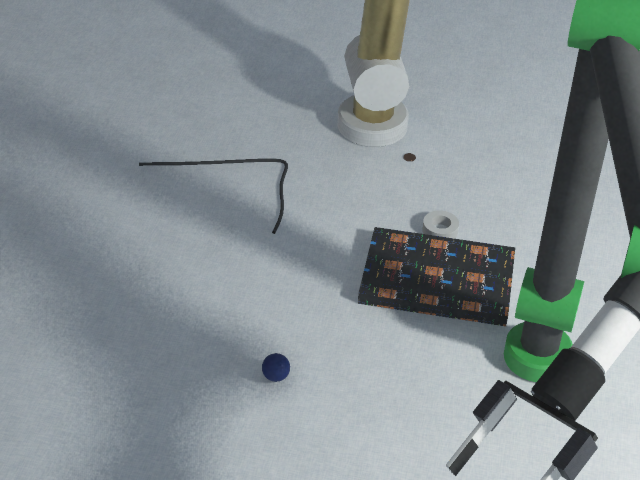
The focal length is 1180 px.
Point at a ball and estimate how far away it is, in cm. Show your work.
Pixel: (275, 367)
Edges: (276, 353), (276, 381)
Span in pixels = 381 - 353 = 28 px
Real span ≈ 3.9 cm
Distance = focal length × real span / span in pixels = 1180 × 3.9 / 28 = 164.4 cm
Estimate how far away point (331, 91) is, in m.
2.188
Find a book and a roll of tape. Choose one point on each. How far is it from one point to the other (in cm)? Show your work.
Book: at (438, 276), depth ≈ 179.3 cm
Roll of tape: at (442, 220), depth ≈ 191.1 cm
Gap across the image ≈ 8.9 cm
Depth gap = 191.1 - 179.3 = 11.8 cm
Total distance = √(gap across the image² + depth gap²) = √(8.9² + 11.8²) = 14.8 cm
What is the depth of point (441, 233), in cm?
187.2
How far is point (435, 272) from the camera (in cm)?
179.9
